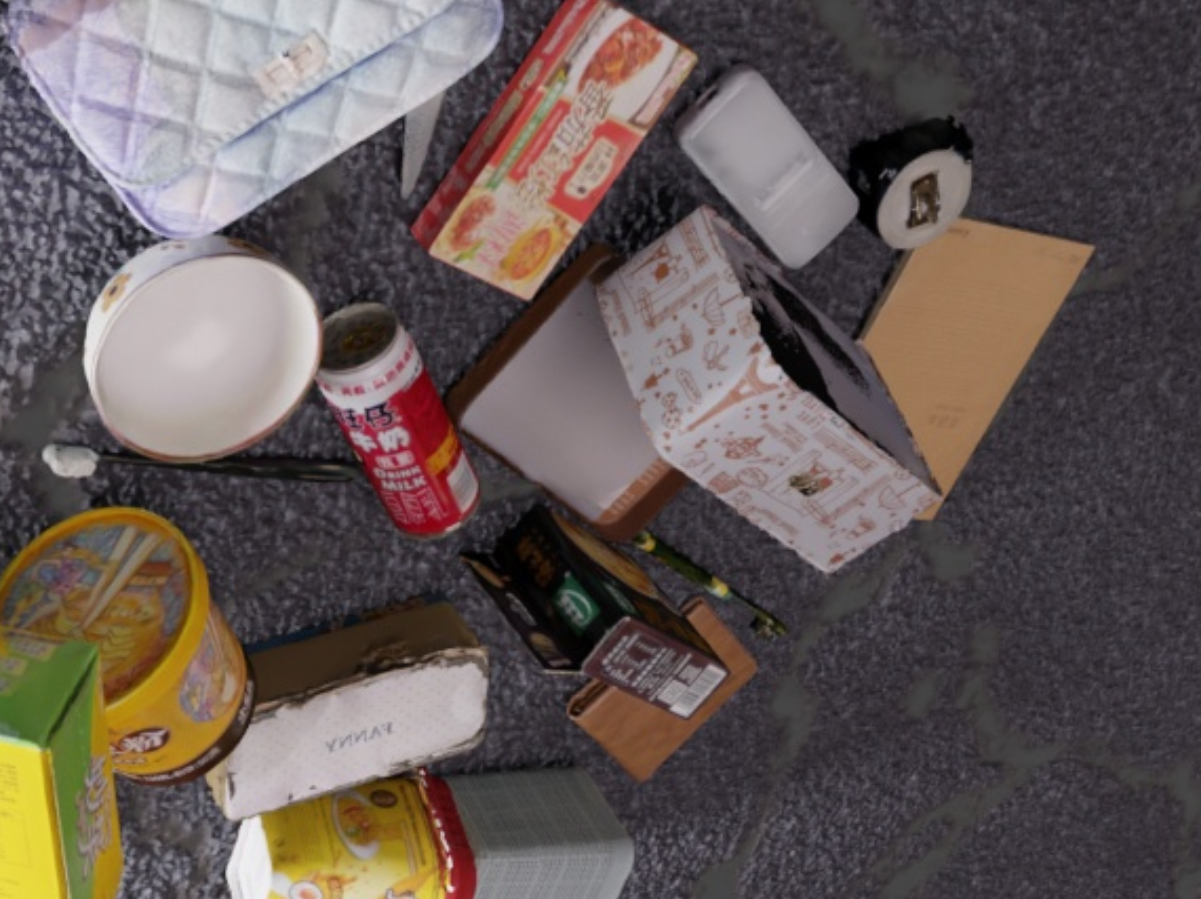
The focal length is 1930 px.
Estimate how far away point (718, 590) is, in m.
1.216
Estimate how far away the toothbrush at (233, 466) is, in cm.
100.2
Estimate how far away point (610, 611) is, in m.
1.087
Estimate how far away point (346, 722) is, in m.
1.081
